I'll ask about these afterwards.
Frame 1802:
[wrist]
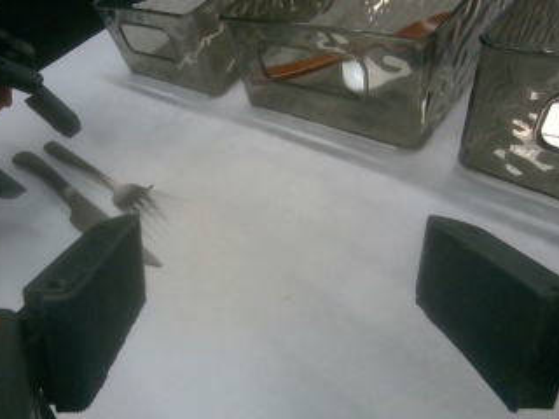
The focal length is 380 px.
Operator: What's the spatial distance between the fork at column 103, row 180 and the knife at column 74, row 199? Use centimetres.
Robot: 2.8cm
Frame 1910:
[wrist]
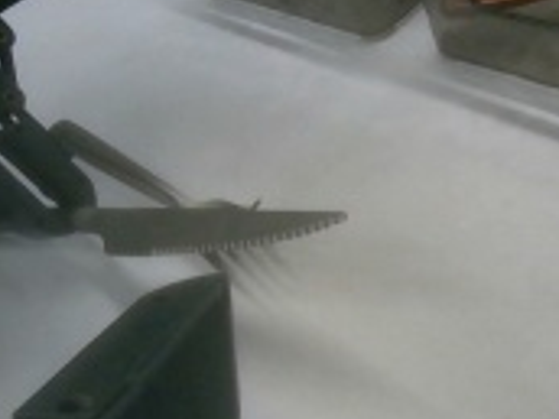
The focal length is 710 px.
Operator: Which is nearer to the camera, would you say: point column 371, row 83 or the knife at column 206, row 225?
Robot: the knife at column 206, row 225
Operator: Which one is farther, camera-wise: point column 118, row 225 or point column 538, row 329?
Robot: point column 118, row 225
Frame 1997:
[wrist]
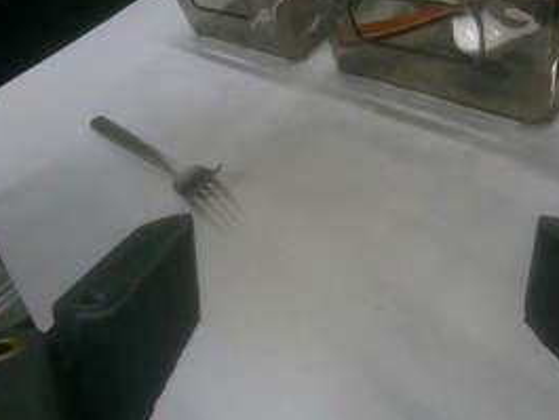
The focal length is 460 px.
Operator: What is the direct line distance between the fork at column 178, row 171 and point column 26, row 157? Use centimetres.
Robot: 16.2cm
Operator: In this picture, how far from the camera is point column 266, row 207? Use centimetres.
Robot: 25.6cm
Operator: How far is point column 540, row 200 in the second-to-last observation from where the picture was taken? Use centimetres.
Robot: 23.5cm
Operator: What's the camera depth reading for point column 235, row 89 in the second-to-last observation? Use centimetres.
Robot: 36.1cm
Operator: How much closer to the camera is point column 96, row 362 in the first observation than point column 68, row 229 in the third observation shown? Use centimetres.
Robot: 23.8cm
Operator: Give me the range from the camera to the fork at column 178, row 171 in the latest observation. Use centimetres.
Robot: 30.5cm
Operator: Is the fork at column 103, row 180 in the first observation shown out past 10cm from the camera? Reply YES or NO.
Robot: YES
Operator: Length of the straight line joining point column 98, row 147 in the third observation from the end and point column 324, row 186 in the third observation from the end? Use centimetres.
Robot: 21.2cm
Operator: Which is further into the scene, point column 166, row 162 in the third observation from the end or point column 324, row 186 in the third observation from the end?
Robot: point column 166, row 162 in the third observation from the end
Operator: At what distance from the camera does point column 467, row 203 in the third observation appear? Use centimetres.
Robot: 21.2cm
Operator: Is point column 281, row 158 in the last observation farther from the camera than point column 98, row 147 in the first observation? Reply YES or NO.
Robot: NO
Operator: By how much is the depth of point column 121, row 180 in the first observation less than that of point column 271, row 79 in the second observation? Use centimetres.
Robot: 6.3cm
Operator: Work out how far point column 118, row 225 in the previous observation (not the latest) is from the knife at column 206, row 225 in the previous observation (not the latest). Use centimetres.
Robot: 4.4cm
